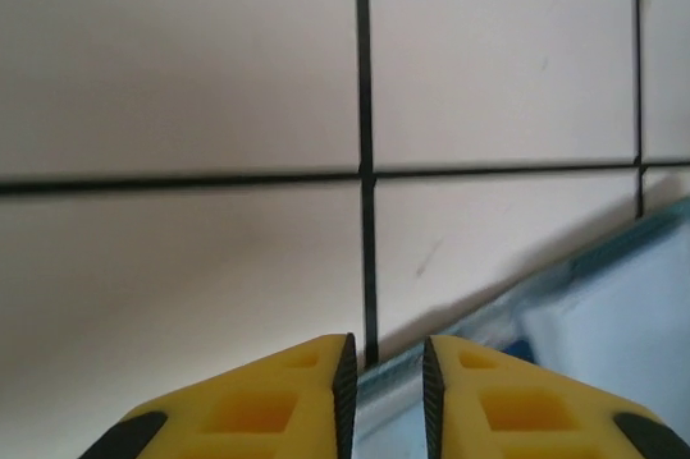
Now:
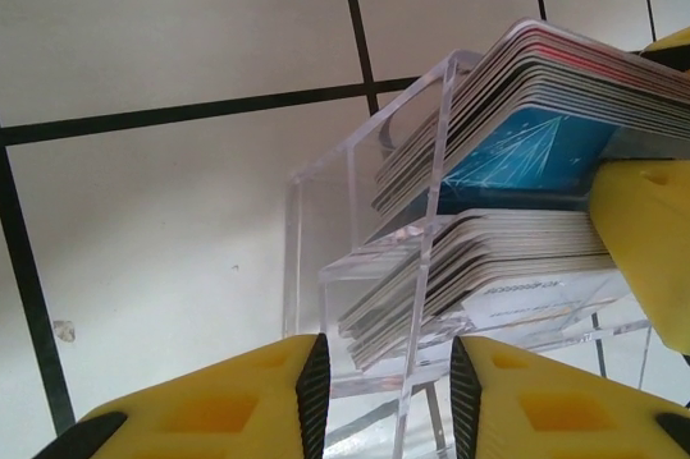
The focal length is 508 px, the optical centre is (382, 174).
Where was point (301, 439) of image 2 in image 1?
on the gripper
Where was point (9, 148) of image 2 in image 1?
out of view
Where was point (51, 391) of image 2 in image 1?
[636, 35]
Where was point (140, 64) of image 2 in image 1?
out of view
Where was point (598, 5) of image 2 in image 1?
out of view
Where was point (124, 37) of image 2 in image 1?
out of view
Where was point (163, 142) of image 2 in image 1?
out of view
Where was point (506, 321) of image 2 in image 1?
out of view
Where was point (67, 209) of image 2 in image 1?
out of view
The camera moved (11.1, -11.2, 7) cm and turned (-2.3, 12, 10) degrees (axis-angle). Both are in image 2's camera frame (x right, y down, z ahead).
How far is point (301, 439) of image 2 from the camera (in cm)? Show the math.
In image 1: it moves with the camera, so can't triangulate
Depth ~ 6.9 cm
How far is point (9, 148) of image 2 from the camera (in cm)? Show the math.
In image 1: out of view, so can't triangulate
Depth ~ 10.7 cm
